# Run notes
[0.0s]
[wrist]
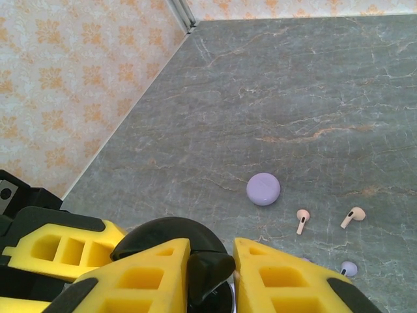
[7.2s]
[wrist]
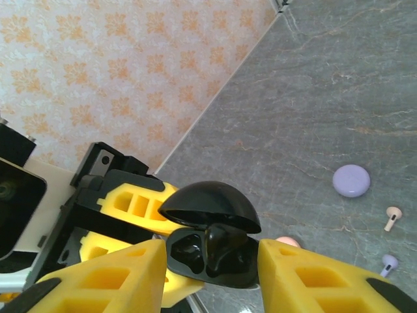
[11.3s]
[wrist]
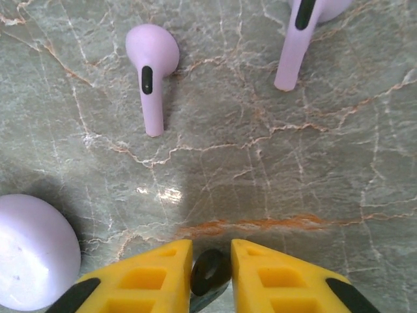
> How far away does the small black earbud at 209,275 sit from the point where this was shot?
~87 millimeters
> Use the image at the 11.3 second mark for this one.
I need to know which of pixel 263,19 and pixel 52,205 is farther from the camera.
Pixel 52,205
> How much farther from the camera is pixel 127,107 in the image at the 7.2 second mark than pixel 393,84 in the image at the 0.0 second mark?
273 millimeters
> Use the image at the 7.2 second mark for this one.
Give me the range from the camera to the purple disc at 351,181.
~365 millimeters
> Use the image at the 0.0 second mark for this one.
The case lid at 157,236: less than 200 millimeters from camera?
Yes
